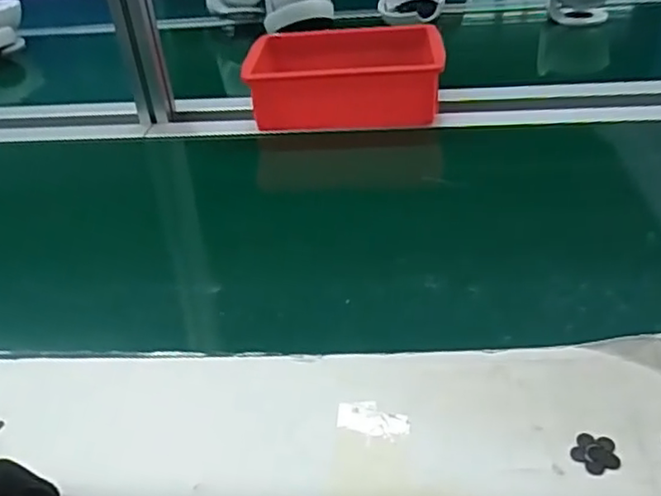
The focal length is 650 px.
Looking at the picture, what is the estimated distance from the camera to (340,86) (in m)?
0.775

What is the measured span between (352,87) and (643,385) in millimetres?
489

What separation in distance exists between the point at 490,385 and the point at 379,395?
73 mm

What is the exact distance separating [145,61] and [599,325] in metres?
0.612

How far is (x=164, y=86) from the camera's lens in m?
0.837

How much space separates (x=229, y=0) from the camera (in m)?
1.128

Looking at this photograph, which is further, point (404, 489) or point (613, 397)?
point (613, 397)

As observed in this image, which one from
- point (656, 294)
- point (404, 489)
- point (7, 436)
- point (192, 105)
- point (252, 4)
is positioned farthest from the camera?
point (252, 4)

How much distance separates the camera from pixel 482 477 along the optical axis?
0.371 metres

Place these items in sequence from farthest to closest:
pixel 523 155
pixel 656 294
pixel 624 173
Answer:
pixel 523 155
pixel 624 173
pixel 656 294

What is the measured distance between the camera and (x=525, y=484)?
0.364 m

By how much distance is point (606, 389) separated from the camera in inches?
16.28

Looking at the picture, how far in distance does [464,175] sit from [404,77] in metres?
0.137

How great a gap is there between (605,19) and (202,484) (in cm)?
104.2

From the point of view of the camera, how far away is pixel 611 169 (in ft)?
2.211

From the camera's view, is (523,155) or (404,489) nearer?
(404,489)

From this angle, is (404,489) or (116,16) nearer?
(404,489)

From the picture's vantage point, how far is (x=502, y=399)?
41.5cm

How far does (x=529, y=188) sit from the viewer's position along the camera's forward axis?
713 millimetres

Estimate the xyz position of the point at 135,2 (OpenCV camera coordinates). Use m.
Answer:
(-0.231, -0.291, 0.766)

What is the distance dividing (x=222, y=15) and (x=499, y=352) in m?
0.907

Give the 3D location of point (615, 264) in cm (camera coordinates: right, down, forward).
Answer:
(23.4, 1.4, 53.2)

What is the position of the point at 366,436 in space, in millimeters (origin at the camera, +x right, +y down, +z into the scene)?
(22, 116, 398)
